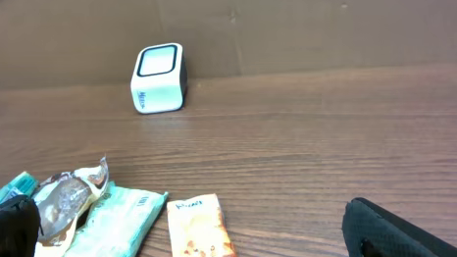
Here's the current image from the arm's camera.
Q1. For a person standing where the camera is and facing the same way, which hand, left or right, is farther from the green wipes pack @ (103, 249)?
A1. right

Q2. Nudging the green wipes pack so it sits further from the image's vertical centre line means moving it which way, right or left?
A2. left

